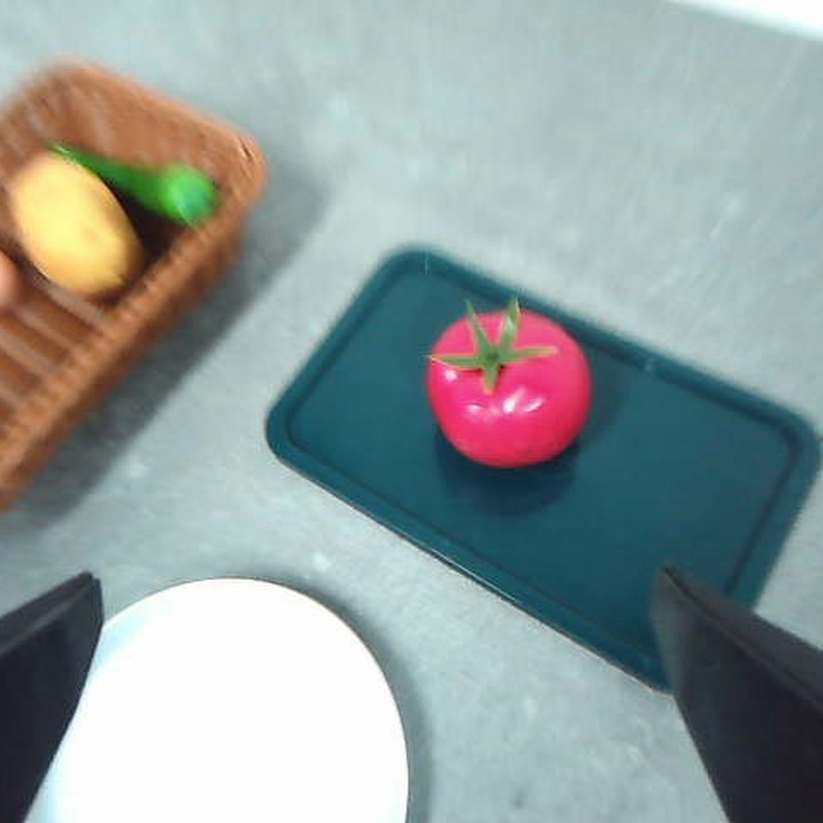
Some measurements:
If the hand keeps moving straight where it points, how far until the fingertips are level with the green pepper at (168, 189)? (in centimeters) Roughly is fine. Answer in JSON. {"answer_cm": 35}
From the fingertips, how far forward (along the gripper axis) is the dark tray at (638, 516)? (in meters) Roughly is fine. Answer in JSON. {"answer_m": 0.24}
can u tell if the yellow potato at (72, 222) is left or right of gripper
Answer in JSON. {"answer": "left"}
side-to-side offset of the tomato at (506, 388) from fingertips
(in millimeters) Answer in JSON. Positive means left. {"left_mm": -60}
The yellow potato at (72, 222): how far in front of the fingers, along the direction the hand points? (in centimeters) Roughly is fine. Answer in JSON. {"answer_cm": 35}
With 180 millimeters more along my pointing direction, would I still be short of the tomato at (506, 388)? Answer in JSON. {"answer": true}
